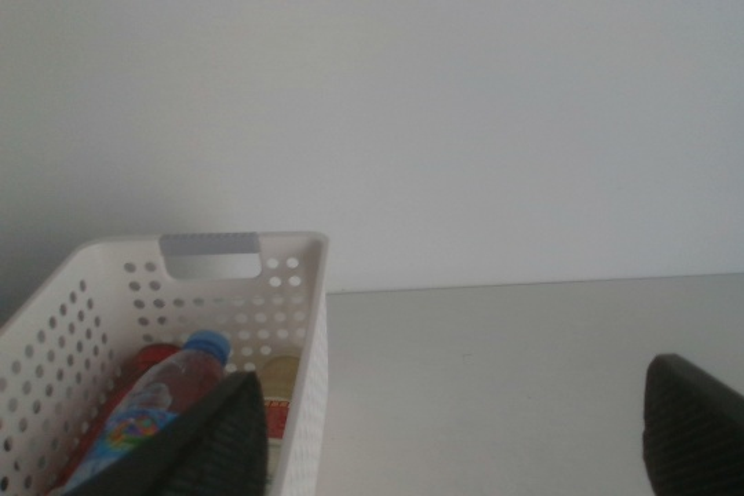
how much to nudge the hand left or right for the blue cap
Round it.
left: 7 inches
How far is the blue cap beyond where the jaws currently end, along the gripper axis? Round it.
12 inches
